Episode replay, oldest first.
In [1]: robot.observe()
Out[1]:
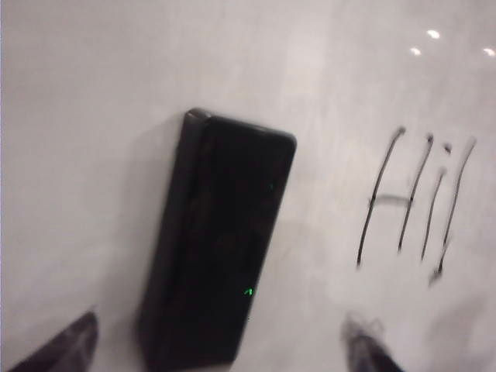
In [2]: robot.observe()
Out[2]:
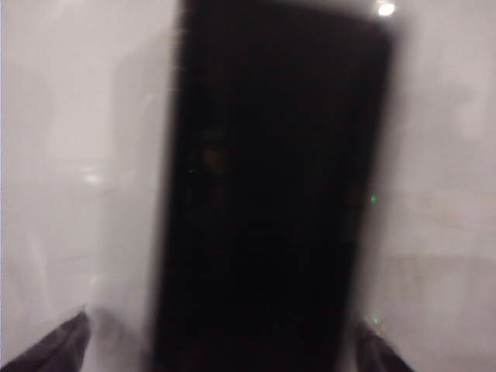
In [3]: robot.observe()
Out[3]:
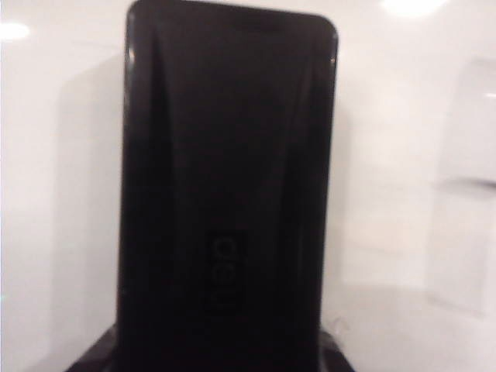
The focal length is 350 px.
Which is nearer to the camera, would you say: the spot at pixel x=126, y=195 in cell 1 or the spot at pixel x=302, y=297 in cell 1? The spot at pixel x=126, y=195 in cell 1 is the nearer one.
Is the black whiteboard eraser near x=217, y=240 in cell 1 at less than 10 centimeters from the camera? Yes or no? no
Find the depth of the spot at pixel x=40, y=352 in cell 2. Looks like 7.8 centimeters.
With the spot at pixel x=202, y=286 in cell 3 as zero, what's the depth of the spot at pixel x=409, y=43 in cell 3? 3.2 centimeters.
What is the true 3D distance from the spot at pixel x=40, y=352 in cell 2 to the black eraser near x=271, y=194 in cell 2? Best guess: 6.7 centimeters.
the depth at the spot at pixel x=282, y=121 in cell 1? 18.0 centimeters or so.
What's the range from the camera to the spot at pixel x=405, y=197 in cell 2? 10.4 centimeters, roughly.
